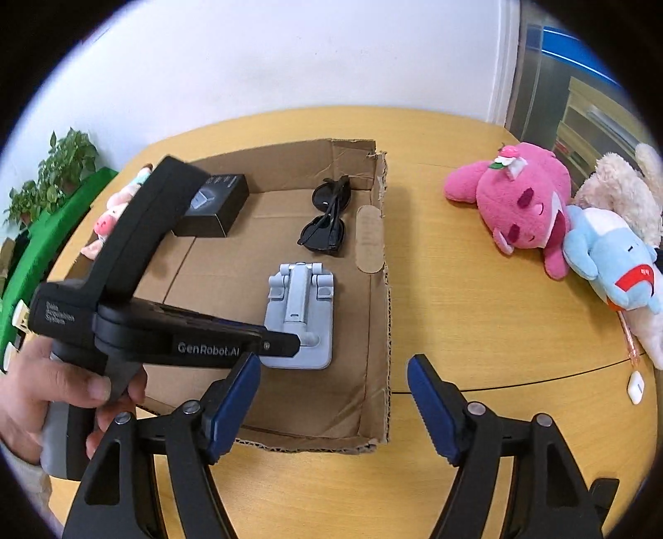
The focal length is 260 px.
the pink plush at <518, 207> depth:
23 cm
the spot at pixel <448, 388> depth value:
8 cm
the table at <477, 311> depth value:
25 cm
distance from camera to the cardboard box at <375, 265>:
20 cm
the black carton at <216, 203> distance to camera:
31 cm
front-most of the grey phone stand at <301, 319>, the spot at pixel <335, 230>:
the grey phone stand at <301, 319>
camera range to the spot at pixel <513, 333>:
23 cm
